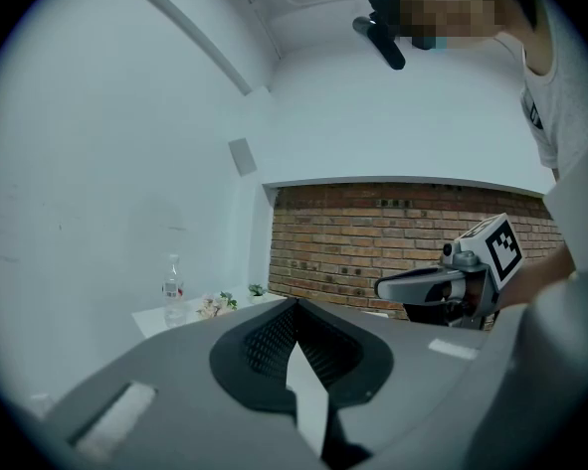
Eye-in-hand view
1. the depth at point [267, 211]? Give it in centimeters.
100.9
2. Which is more close to camera, point [260, 165] or point [206, 159]?
point [206, 159]
3. How far does the camera sit from point [213, 251]? Give it in centimeters.
77.6
4. Camera distance of point [210, 204]? Give it in centimeters.
74.6
5. Estimate the true distance between point [267, 211] and point [338, 106]. Give it in centimeters.
85.0
